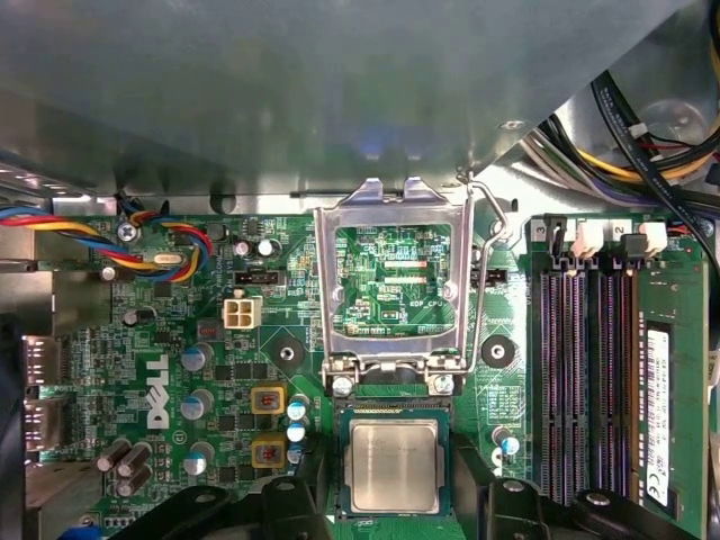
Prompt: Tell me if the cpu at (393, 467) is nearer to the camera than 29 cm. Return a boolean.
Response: true

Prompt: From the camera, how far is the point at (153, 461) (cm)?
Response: 15.8 cm

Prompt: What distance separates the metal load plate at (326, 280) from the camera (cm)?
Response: 13.9 cm

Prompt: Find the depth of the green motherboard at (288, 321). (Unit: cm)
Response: 15.9 cm

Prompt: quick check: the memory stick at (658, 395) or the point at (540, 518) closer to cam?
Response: the point at (540, 518)

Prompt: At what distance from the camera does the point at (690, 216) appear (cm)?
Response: 14.5 cm

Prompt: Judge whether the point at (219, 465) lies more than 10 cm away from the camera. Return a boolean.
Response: true

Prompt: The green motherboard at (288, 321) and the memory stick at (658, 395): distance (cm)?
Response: 12.3 cm

